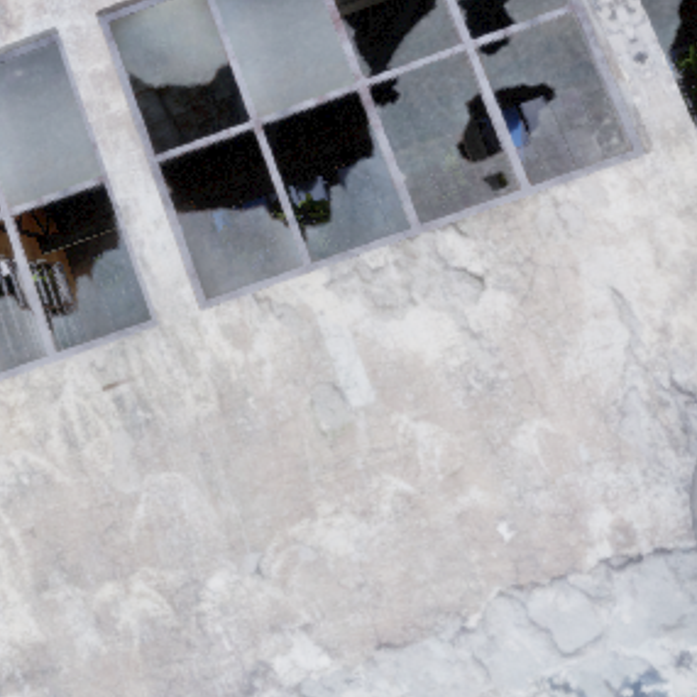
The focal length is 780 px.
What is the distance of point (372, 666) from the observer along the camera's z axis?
21.6 ft

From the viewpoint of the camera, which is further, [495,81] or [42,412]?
[495,81]

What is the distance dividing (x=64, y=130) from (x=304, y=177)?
9.51 metres

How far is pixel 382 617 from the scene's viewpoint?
21.6 feet

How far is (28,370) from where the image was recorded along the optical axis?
20.4 feet

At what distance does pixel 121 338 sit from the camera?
626 centimetres

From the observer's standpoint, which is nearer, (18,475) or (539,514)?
(18,475)

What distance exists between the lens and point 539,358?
21.5ft

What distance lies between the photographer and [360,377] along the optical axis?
6.40 m

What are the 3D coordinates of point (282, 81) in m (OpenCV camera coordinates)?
(-1.17, -4.77, 13.51)

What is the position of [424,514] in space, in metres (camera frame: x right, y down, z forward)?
(0.51, 1.22, 6.55)

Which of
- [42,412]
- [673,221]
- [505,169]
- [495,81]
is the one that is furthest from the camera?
[505,169]

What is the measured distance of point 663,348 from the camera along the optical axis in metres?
6.67

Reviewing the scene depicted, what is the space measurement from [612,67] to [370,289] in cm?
263

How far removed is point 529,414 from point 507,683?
2.00 m

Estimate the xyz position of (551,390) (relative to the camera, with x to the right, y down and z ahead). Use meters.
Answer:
(1.47, 0.26, 6.59)

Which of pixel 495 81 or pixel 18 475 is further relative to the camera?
pixel 495 81

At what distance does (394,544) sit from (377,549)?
0.45 feet

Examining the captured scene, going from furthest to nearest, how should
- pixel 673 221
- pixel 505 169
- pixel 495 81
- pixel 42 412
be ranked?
1. pixel 505 169
2. pixel 495 81
3. pixel 673 221
4. pixel 42 412

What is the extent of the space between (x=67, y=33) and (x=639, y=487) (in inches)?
225

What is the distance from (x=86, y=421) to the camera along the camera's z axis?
6.16m

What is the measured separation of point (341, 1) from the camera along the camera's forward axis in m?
8.96

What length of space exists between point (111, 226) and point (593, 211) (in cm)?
1666
